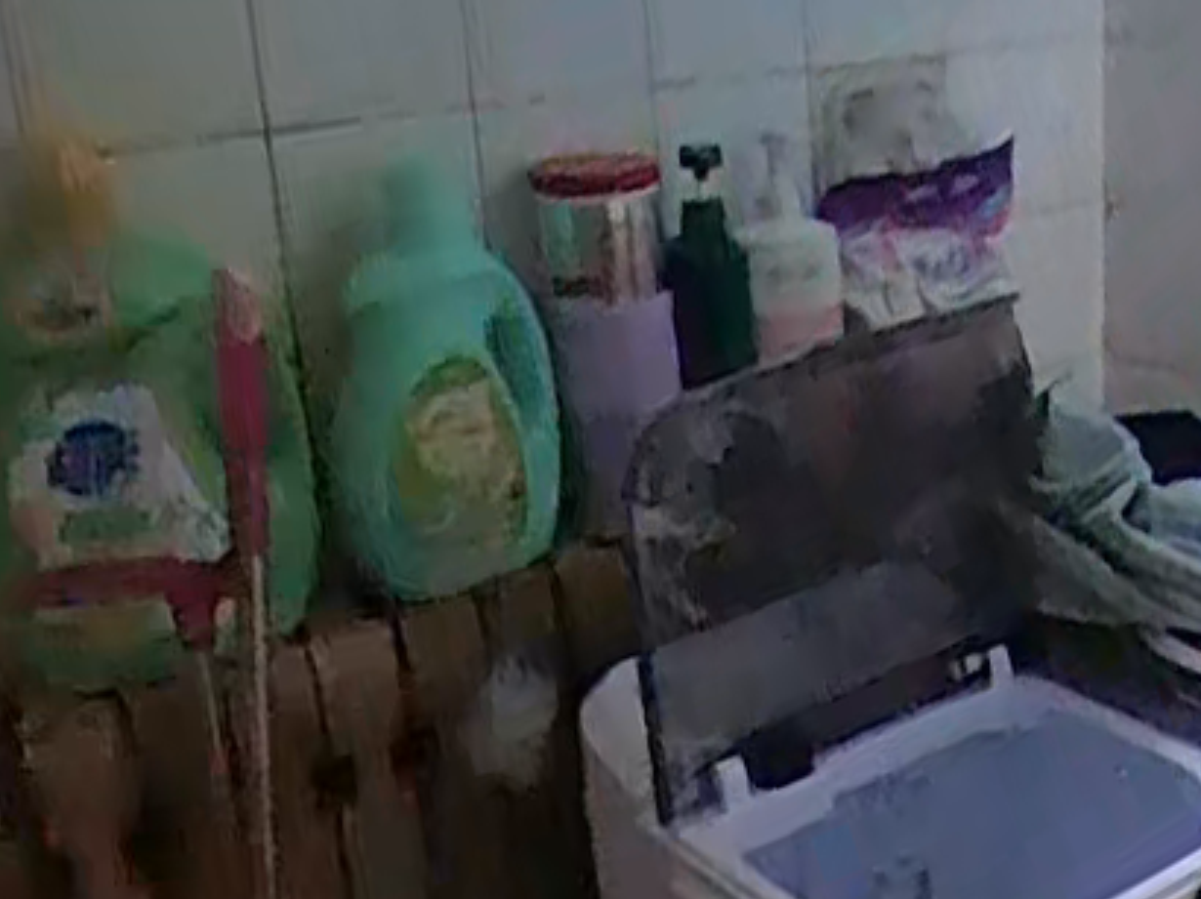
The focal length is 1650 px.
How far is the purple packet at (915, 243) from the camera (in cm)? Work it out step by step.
Endpoints: (816, 214), (1013, 163)
Physical size ~ 19.2 cm
Apparent size = sqrt((1013 - 816)**2 + (214 - 163)**2) = 203 px
Depth = focal length * physical size / apparent size = 1650 * 19.2 / 203 = 156.1 cm
